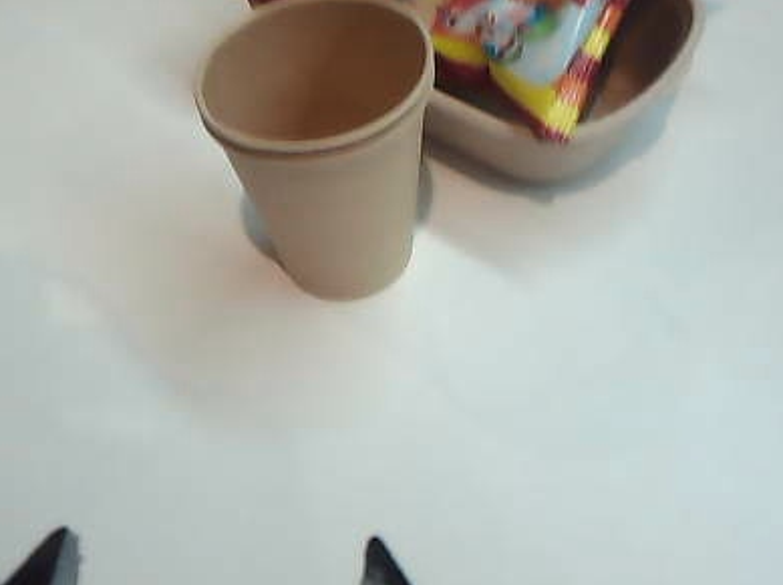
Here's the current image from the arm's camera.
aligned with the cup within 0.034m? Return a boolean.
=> False
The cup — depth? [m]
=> 0.341m
